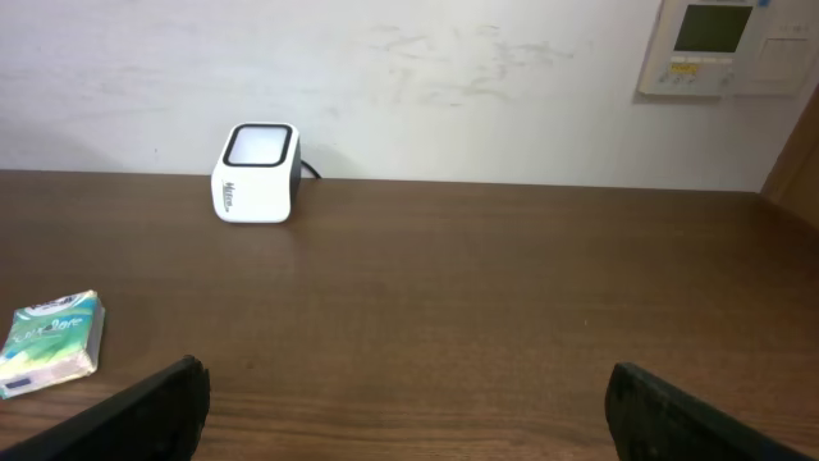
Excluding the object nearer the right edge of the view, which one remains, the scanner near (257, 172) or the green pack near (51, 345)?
the green pack
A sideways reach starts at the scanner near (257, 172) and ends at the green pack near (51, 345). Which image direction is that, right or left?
left
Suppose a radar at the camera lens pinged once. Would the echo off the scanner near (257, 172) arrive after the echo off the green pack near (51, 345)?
yes
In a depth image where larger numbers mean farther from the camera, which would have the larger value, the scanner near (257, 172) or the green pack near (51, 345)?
the scanner
